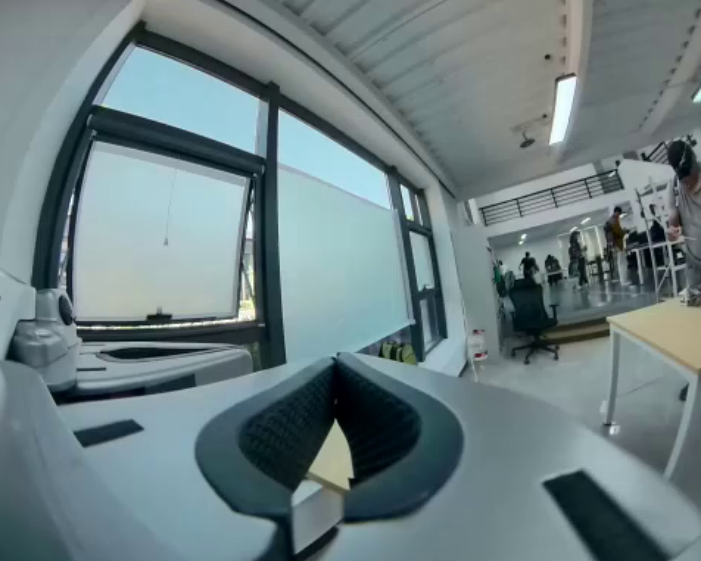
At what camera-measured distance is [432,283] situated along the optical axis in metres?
2.923

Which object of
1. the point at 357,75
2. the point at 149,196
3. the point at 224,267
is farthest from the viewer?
the point at 357,75

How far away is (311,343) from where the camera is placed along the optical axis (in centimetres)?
126.6

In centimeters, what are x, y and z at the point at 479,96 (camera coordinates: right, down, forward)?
(131.0, -175.3, 156.4)

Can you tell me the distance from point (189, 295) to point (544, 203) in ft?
22.657

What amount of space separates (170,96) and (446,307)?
3435 mm

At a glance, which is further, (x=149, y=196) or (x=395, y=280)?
(x=395, y=280)

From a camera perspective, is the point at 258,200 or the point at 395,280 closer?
the point at 258,200

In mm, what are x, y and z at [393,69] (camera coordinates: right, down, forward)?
(377, -1672, 1299)

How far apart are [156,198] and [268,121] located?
0.761 meters

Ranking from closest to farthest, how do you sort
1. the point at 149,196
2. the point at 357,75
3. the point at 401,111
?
the point at 149,196 → the point at 357,75 → the point at 401,111

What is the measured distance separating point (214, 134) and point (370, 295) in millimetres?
1538

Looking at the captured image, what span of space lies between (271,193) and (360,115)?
1.145 meters

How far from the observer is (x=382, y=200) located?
227.7cm

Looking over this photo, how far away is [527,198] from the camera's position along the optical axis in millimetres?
4639

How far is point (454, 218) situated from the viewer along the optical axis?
3350mm

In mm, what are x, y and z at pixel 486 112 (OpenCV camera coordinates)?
(1529, -1768, 1793)

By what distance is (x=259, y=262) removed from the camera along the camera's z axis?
974 mm

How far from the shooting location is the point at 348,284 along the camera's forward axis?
1.593m

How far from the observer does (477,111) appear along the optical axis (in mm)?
1777

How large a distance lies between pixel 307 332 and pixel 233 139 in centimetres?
117.8

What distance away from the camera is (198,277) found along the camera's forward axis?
2.985ft

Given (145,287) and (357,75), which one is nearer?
(145,287)
